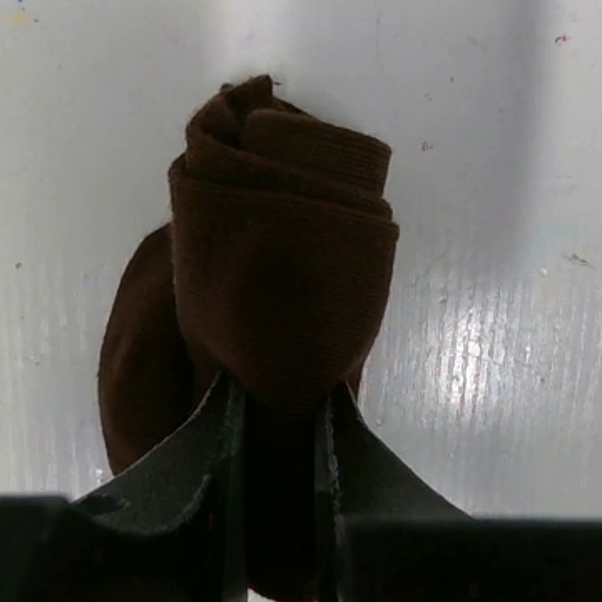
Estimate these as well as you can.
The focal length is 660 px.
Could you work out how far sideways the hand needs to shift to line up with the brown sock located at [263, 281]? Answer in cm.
Something like 0.4cm left.
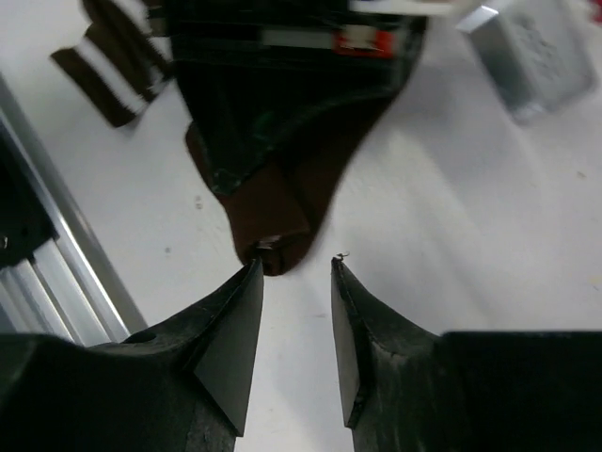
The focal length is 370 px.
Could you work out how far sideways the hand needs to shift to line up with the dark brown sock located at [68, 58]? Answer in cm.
Something like 15.8cm left.
